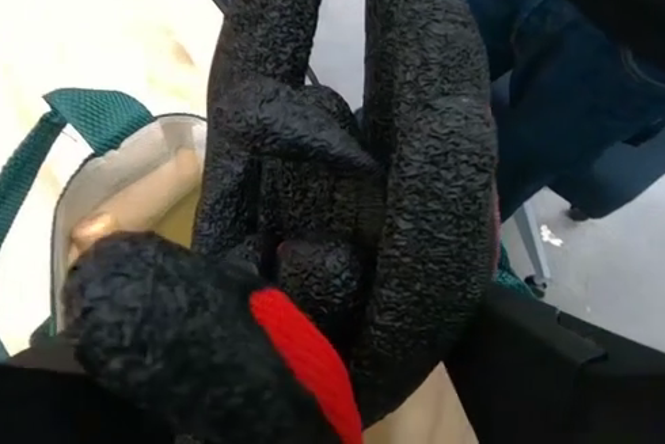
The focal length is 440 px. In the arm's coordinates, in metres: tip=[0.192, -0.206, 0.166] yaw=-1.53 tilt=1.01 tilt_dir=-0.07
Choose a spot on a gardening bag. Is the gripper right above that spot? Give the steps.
Gardening bag: at (132, 159)
Spot straight below the gripper: (318, 280)
Error right in the picture: about -0.059 m
Error up in the picture: about 0.059 m
Picture right, in the arm's axes = (cos(yaw), sin(yaw)) = (cos(-1.53), sin(-1.53)) = (0.041, -0.999)
Picture up, in the arm's axes = (-sin(yaw), cos(yaw)) = (0.999, 0.041)
Move = error right * picture right + error up * picture up = -0.059 * (0.041, -0.999) + 0.059 * (0.999, 0.041) = (0.057, 0.061) m
Goal = tip + move = (0.192, -0.206) + (0.057, 0.061) = (0.249, -0.145) m
Distance to move = sqrt(0.057^2 + 0.061^2) = 0.083 m
Lined up (within 0.02 m)? 0.083 >= 0.02, so no
